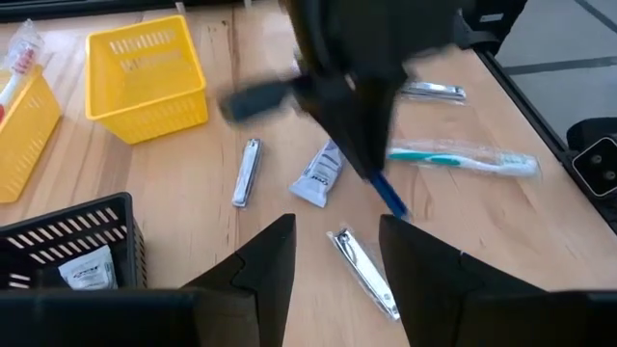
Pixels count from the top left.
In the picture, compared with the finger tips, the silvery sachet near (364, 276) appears lower.
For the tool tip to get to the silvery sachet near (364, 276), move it 3.3 centimetres right, 10.6 centimetres down and 11.3 centimetres forward.
